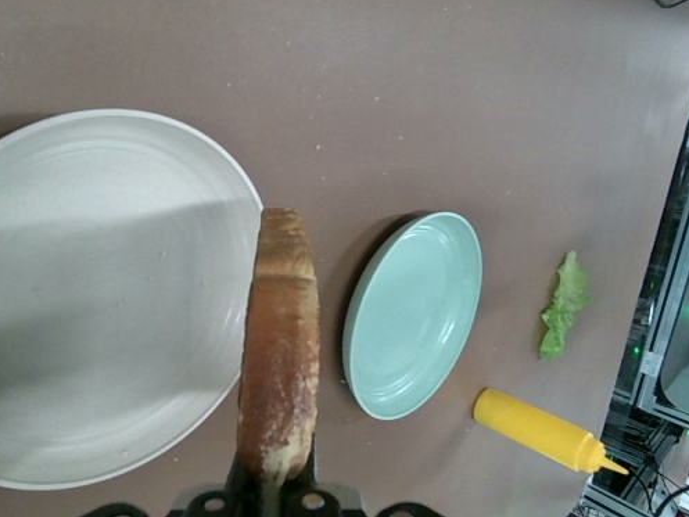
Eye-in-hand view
Question: the depth at point (x=578, y=376) (centimetres)?
Answer: 112.0

Question: Which is further off, point (x=180, y=431) or point (x=594, y=254)?
Answer: point (x=594, y=254)

Question: What's the spatial distance between point (x=503, y=480) and point (x=180, y=431) (centimetres)?
Answer: 75.2

Question: Check if point (x=503, y=480) is closer to camera than point (x=293, y=417). Write 1 for yes and 0 for no.
Answer: 0

